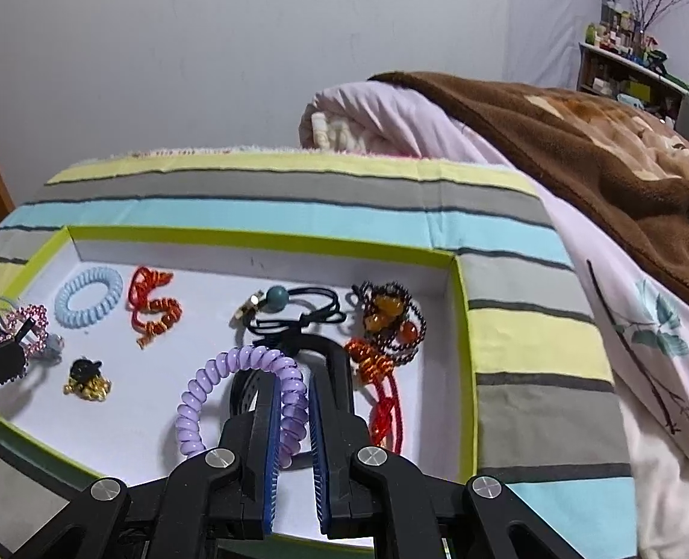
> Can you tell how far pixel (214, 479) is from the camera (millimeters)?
65
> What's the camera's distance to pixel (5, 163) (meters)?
0.870
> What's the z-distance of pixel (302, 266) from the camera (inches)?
8.6
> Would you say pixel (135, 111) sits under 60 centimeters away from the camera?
no
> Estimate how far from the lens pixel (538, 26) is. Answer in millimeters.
1367
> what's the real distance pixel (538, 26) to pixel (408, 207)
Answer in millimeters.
1898
